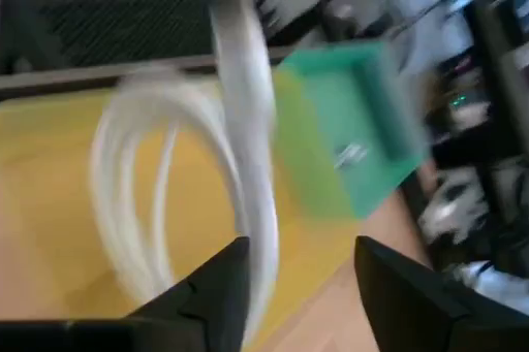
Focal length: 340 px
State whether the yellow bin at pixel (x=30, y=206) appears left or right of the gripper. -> left
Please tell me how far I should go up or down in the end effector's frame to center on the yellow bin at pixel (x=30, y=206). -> 0.024 m down
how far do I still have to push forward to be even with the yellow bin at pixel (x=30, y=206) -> ~0.091 m
